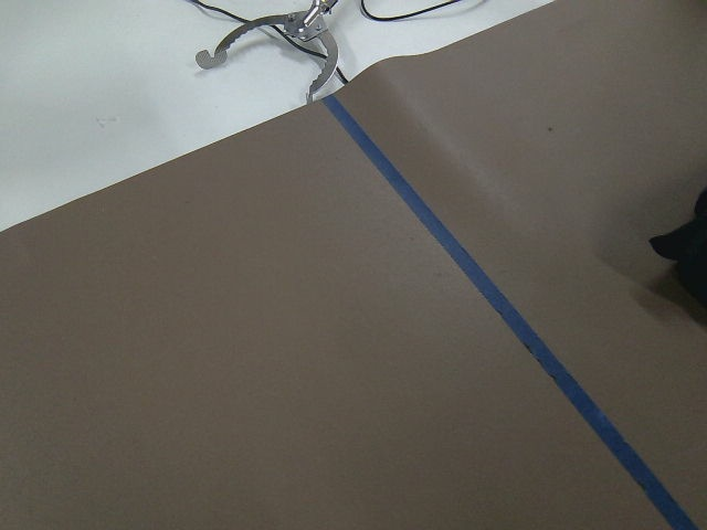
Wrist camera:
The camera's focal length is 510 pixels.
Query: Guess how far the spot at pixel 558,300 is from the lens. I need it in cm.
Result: It's about 30.3 centimetres away.
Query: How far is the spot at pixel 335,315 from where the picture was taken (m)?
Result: That's 0.303 metres.
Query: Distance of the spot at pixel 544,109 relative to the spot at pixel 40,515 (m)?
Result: Estimated: 0.405 metres.
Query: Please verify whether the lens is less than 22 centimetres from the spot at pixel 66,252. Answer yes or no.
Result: No
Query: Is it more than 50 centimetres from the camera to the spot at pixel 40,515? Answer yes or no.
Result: No
